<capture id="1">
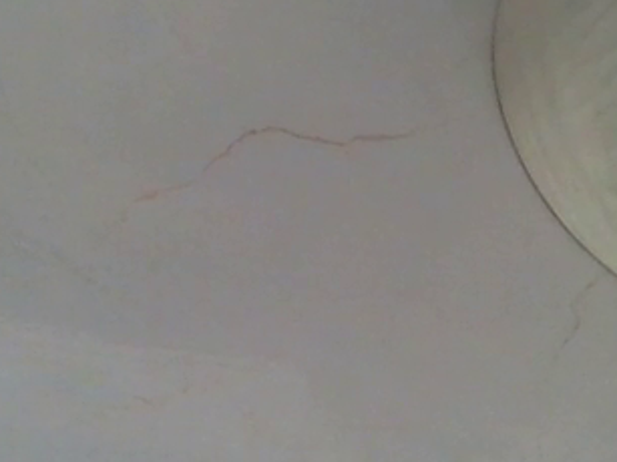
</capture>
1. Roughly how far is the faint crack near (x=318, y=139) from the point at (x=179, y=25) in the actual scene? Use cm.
7 cm
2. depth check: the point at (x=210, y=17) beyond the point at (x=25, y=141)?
Yes
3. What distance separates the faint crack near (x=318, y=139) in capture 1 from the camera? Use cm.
32 cm
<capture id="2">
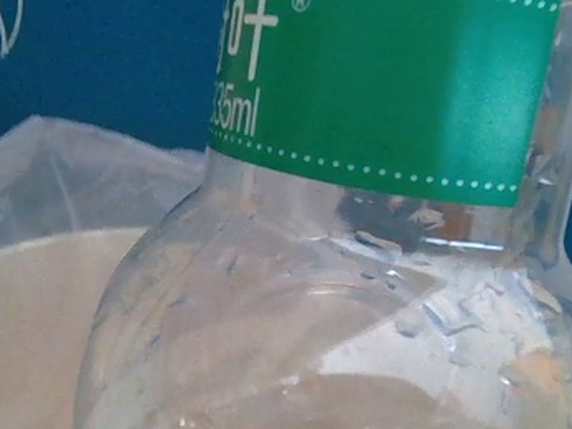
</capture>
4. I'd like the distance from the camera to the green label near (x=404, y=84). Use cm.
8 cm
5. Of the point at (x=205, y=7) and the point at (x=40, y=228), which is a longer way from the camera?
The point at (x=205, y=7)
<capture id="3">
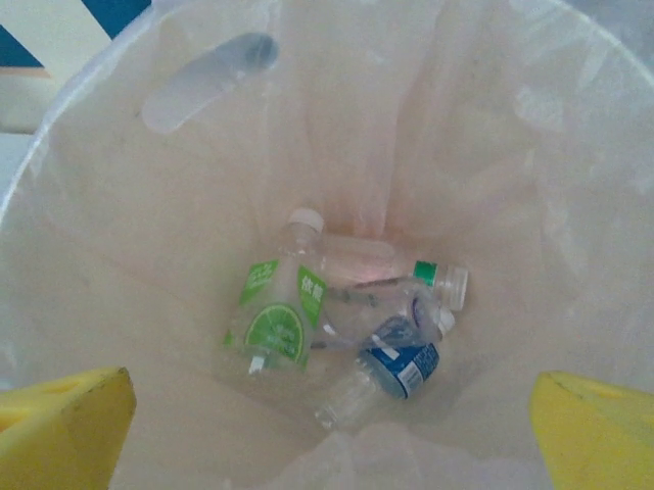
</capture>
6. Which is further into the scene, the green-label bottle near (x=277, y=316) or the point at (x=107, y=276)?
The green-label bottle near (x=277, y=316)
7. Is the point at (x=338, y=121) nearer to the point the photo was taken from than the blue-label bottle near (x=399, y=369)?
Yes
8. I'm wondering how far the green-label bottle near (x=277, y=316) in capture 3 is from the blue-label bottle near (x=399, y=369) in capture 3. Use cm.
12 cm
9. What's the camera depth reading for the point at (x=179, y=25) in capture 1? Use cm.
32 cm
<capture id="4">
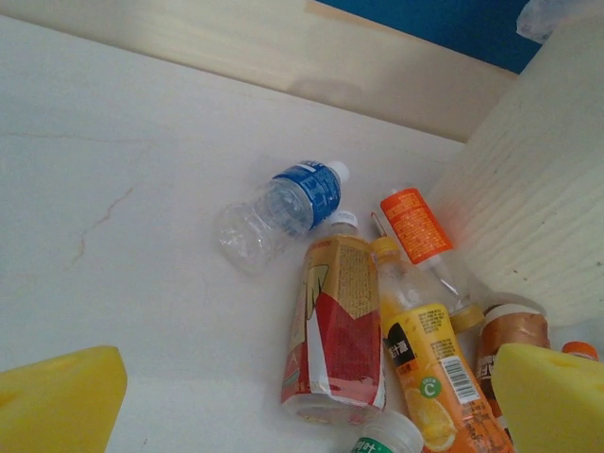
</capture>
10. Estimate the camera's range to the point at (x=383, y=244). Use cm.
36 cm
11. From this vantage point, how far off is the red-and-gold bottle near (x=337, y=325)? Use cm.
27 cm
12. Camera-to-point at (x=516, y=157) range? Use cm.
31 cm
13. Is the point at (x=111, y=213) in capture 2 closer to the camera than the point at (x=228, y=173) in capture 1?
Yes
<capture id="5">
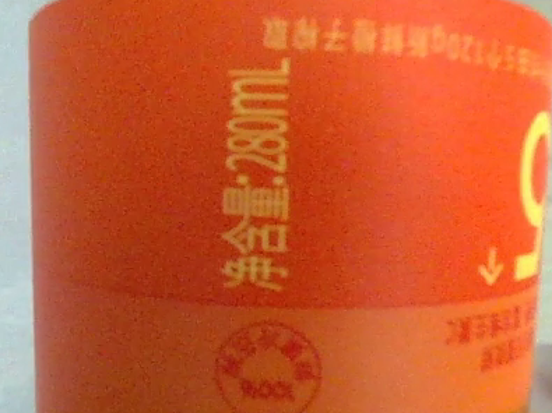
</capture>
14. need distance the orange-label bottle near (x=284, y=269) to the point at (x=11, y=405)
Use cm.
21 cm
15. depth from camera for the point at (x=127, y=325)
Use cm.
4 cm
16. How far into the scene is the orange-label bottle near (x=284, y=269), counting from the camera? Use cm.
4 cm
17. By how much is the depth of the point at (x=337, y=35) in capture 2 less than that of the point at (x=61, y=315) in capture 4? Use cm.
19 cm
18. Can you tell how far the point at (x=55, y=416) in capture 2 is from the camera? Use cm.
28 cm
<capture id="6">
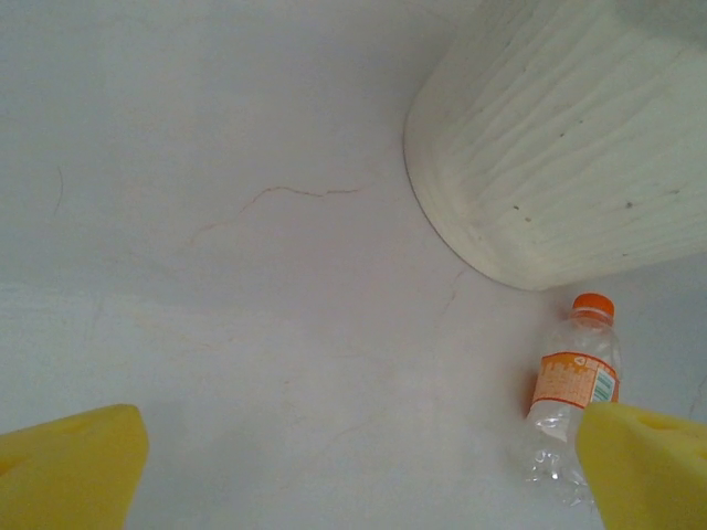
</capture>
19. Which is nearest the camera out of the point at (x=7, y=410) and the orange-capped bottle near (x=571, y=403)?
The point at (x=7, y=410)
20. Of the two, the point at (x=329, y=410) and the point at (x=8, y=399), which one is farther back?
The point at (x=329, y=410)
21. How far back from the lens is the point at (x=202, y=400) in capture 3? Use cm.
25 cm
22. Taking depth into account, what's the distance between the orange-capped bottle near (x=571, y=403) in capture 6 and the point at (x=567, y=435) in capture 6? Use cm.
2 cm
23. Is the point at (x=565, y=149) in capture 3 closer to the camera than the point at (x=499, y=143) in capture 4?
Yes
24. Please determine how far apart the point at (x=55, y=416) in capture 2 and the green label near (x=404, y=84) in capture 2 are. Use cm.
25 cm
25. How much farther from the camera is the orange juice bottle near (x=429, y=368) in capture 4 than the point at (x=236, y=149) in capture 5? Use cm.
24 cm
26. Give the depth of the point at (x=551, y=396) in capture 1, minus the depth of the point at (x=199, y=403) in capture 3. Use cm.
7 cm
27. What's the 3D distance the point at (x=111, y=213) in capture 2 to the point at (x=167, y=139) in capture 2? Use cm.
14 cm
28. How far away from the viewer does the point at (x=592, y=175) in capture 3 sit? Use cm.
16 cm
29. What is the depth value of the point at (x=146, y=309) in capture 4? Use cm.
29 cm
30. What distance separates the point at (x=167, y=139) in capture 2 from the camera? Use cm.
37 cm
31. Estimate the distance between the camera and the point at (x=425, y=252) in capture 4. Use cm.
36 cm
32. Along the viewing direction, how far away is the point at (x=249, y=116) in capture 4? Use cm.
47 cm
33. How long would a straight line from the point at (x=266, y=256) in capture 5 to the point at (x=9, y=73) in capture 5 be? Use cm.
26 cm
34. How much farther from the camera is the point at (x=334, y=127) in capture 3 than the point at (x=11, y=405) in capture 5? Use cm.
7 cm
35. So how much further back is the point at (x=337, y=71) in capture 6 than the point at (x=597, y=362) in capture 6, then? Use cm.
6 cm
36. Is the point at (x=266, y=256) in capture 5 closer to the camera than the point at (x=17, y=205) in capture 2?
Yes
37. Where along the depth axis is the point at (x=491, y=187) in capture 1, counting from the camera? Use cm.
34 cm
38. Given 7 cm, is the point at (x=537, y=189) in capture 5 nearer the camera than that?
Yes
